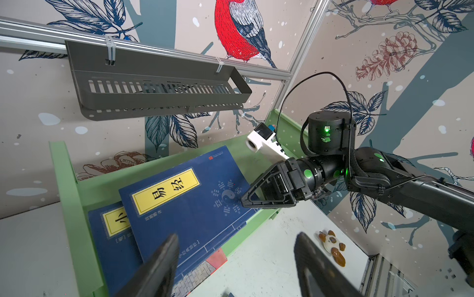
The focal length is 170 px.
> Distance the end effector must still advance to draw level with the yellow label at (x=168, y=189)?
5.5 inches.
> How far off are the gripper fingertips from the black slotted basket at (x=150, y=85)?
16.4 inches.
> How far to the left or right of where the gripper is pointing is the yellow label at (x=168, y=189)?
Left by 4.0 inches.
